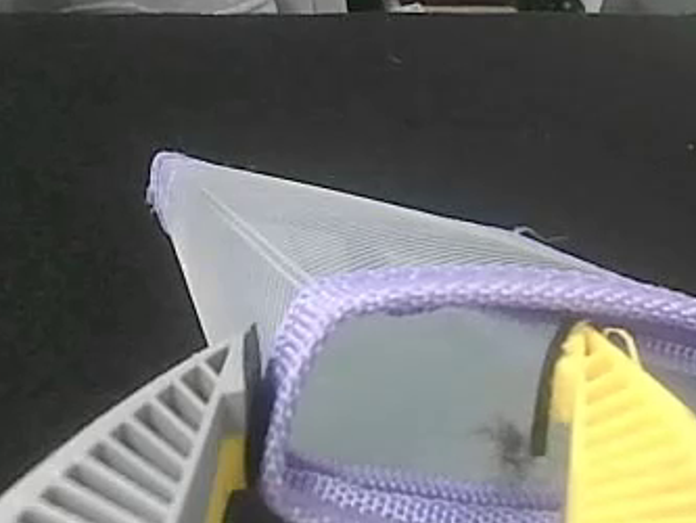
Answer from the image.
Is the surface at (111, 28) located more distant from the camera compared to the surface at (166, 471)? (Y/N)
Y
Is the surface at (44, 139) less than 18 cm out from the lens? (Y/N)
N
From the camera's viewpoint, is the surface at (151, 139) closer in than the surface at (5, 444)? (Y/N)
N
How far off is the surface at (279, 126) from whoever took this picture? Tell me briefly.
The depth of the surface at (279, 126) is 37.9 cm.
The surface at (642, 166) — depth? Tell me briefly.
The scene depth at the surface at (642, 166) is 38.2 cm.
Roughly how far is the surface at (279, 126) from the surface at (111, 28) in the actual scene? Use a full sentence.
The real-world distance between the surface at (279, 126) and the surface at (111, 28) is approximately 9.5 cm.
